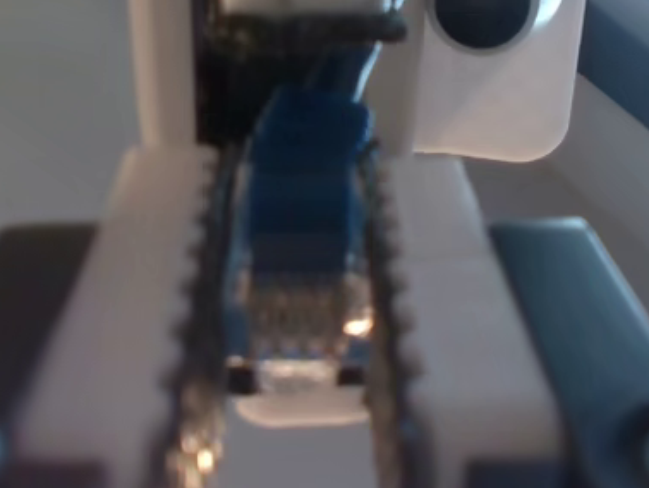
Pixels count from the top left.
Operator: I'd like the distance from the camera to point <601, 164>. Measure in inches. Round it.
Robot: 97 inches.
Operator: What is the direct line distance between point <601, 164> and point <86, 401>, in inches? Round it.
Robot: 98 inches.
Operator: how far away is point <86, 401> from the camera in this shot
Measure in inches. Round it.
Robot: 3 inches.
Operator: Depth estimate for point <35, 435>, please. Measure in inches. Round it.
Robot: 3 inches.
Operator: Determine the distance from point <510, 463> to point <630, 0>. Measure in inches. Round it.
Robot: 94 inches.
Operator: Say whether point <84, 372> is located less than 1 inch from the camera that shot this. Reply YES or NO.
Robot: NO.
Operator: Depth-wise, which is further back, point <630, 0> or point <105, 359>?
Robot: Point <630, 0>.
